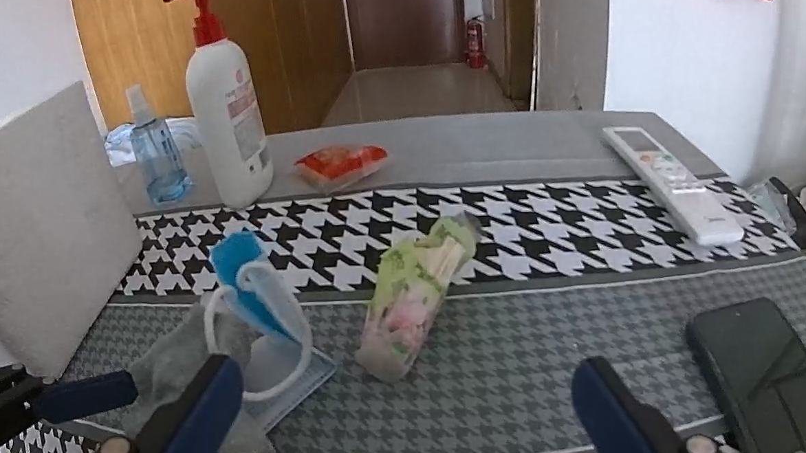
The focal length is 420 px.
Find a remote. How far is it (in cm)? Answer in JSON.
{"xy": [674, 185], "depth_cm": 28.4}
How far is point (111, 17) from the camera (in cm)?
109.2
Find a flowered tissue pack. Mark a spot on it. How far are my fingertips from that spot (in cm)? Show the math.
Where the fingertips would meet: pixel (410, 357), depth ≈ 12.9 cm
Flowered tissue pack: pixel (413, 309), depth ≈ 19.3 cm
Ahead = object depth - fingertip depth = 19.3 - 12.9 = 6.4 cm
Right of the fingertips ≈ 0.2 cm
Down from the fingertips ≈ -0.5 cm
Total distance = sqrt(ahead^2 + right^2 + down^2) = sqrt(6.4^2 + 0.2^2 + (-0.5)^2) = 6.4 cm
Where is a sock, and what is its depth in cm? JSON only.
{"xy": [172, 357], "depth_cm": 16.7}
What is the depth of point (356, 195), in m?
0.351
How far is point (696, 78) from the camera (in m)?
1.077
